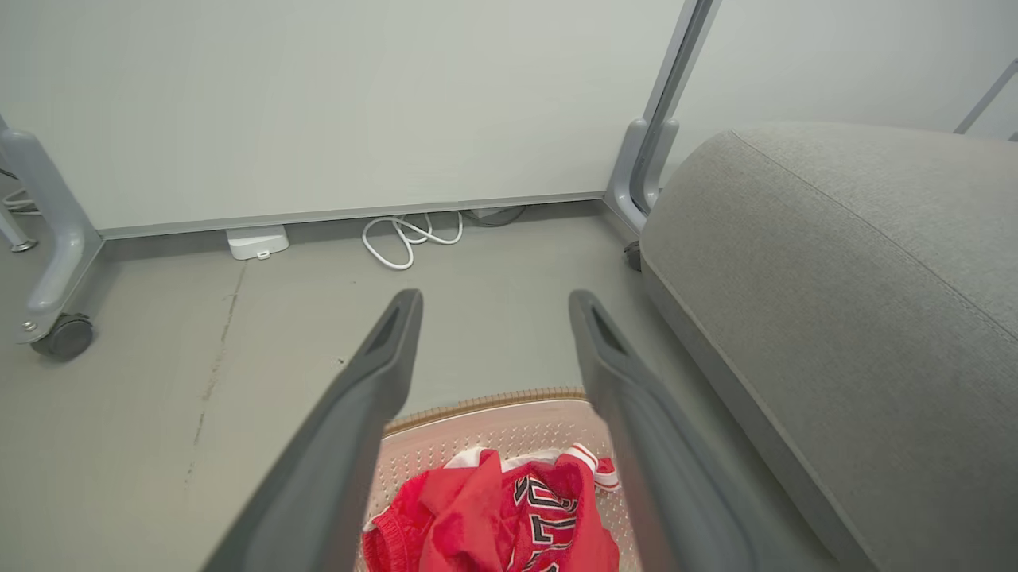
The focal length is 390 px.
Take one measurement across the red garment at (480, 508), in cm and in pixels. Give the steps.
True size ≈ 19.4 cm
Endpoints: (388, 508), (596, 508)
Apparent size = 596 − 388 = 208 px
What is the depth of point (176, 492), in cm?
40.6
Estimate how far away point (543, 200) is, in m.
0.820
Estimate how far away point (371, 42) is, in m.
0.523
